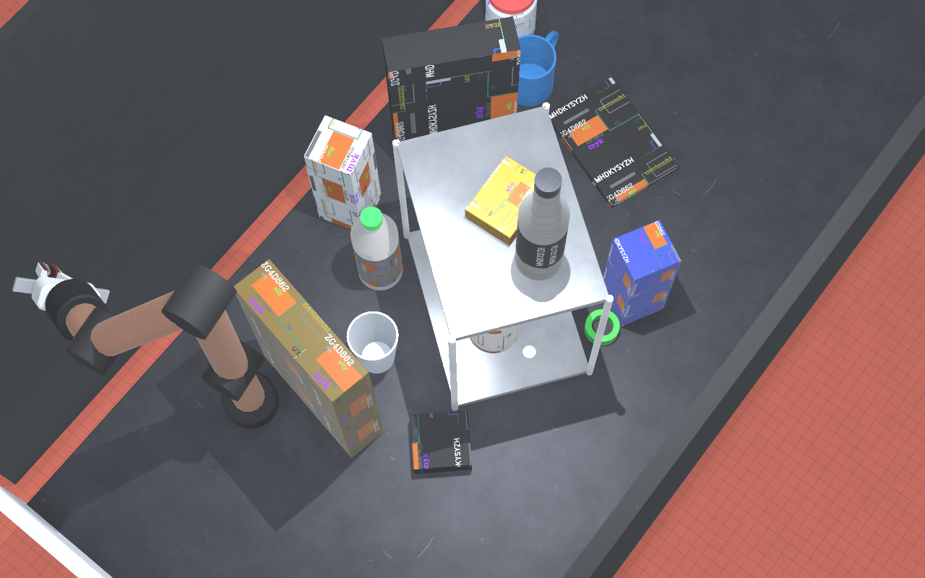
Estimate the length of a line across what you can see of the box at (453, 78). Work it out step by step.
Actual span ≈ 18.4 cm
Edge pixels: (387, 90), (518, 68)
Span in the image = √((518 - 387)² + (90 - 68)²) = 133 px
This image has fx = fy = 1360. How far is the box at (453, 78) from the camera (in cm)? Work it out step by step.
Distance = focal length × actual span / span in the image = 1360 × 18.4 / 133 = 188.2 cm
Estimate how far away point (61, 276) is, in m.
1.89
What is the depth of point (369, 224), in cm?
185.4
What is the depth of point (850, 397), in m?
2.81
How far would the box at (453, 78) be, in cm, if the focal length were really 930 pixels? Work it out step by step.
Distance = focal length × actual span / span in the image = 930 × 18.4 / 133 = 128.7 cm
